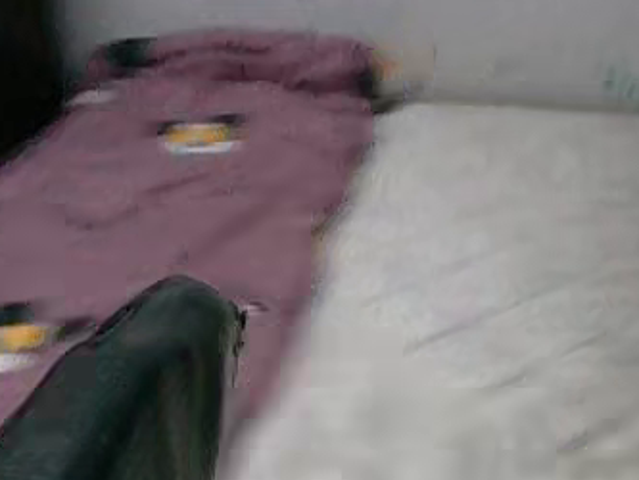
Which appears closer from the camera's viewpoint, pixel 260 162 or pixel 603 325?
pixel 603 325

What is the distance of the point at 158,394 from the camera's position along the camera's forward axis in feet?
0.249

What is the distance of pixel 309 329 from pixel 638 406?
32.7 centimetres

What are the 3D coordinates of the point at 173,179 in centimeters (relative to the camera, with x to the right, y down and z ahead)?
(-18.6, -7.6, 106.4)

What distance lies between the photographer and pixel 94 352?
3.12 inches

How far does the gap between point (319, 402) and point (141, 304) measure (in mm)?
621

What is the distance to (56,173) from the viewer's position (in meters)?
1.087

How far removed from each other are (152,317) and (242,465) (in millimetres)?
577

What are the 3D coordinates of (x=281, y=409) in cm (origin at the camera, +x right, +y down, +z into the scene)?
(-3.3, 15.0, 69.2)

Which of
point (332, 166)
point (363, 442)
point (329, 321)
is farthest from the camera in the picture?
point (332, 166)

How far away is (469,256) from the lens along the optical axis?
903mm

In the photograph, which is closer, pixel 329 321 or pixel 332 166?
pixel 329 321

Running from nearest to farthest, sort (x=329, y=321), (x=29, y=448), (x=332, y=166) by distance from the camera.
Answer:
1. (x=29, y=448)
2. (x=329, y=321)
3. (x=332, y=166)

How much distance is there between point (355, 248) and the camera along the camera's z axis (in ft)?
3.065

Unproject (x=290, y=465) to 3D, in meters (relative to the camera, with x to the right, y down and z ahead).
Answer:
(-0.023, 0.182, 0.630)

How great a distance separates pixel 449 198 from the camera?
1041 mm

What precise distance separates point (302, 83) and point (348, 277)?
516mm

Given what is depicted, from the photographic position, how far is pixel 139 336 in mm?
81

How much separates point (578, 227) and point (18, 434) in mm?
948

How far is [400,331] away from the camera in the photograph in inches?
30.77

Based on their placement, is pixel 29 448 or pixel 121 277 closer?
pixel 29 448

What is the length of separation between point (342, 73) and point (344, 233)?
391 mm

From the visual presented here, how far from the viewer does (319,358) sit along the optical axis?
2.472 feet
